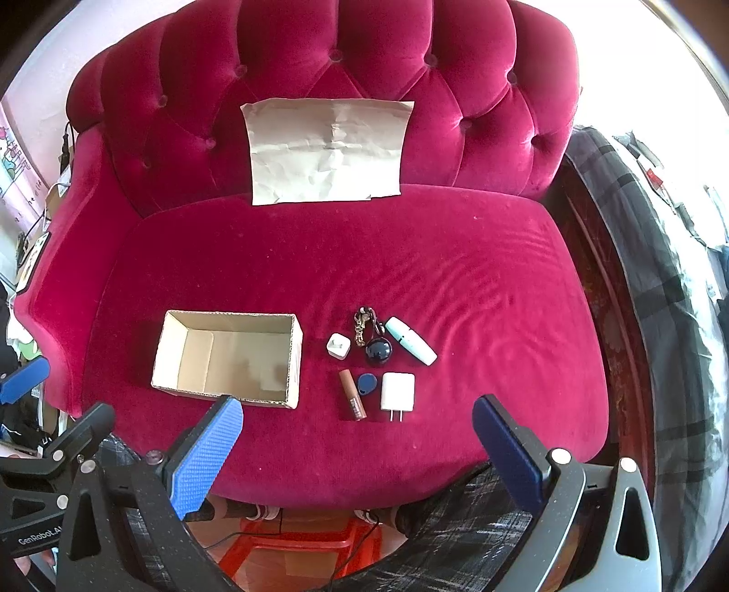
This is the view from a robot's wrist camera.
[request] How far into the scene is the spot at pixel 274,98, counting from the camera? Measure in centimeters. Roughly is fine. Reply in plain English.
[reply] The depth of the spot at pixel 274,98 is 36 cm.
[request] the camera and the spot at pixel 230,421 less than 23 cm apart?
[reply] yes
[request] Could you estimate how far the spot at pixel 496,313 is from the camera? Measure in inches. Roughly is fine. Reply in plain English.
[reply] The spot at pixel 496,313 lies at roughly 17 in from the camera.
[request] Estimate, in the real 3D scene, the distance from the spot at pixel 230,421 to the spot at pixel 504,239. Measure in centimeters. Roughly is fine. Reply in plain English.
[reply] The vector from the spot at pixel 230,421 to the spot at pixel 504,239 has a length of 56 cm.
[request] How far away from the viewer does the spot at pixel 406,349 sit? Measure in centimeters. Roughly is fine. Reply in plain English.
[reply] The spot at pixel 406,349 lies at roughly 41 cm from the camera.
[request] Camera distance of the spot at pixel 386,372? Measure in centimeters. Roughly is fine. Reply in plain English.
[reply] The z-distance from the camera to the spot at pixel 386,372 is 38 cm.
